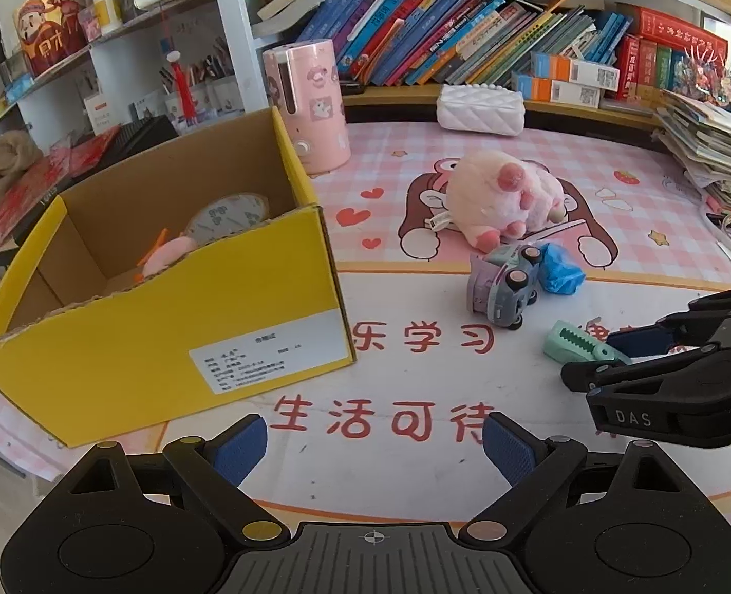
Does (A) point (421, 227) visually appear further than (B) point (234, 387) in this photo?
Yes

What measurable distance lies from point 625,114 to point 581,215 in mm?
343

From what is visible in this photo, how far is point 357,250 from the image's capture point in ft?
1.07

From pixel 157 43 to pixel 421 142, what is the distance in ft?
2.68

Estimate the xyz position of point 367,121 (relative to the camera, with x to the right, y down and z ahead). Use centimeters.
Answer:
(0.2, -29.4, 59.3)

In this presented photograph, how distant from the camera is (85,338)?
16.0 centimetres

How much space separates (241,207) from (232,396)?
19.9 centimetres

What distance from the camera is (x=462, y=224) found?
0.31 meters

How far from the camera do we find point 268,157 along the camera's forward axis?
0.34m

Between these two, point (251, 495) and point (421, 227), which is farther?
point (421, 227)

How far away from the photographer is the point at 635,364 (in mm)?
145

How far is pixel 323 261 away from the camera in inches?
7.21

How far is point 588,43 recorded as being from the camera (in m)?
0.46

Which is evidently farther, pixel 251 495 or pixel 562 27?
pixel 562 27

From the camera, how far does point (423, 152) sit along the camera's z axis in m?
0.47

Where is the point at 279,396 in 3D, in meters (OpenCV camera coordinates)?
(-0.054, 0.062, 0.231)

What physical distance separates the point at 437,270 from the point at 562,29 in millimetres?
523

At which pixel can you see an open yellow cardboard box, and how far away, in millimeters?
(169, 331), 177 millimeters
